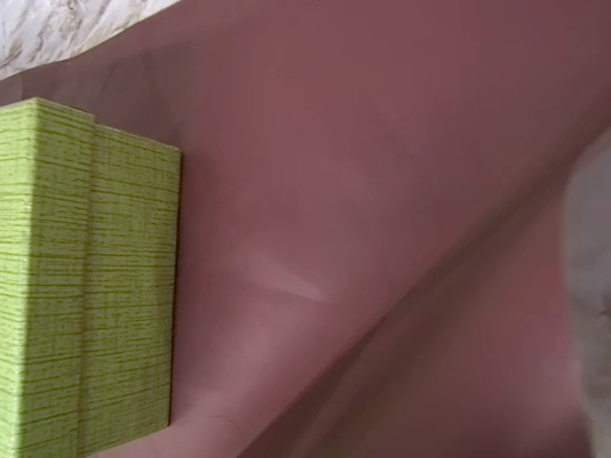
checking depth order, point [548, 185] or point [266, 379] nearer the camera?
point [548, 185]

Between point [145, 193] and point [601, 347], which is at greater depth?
point [145, 193]

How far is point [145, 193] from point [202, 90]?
5.5 cm

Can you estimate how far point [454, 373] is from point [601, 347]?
3.9 cm

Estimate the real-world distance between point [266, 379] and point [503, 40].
14.0 cm

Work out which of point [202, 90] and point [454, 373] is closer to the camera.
point [454, 373]

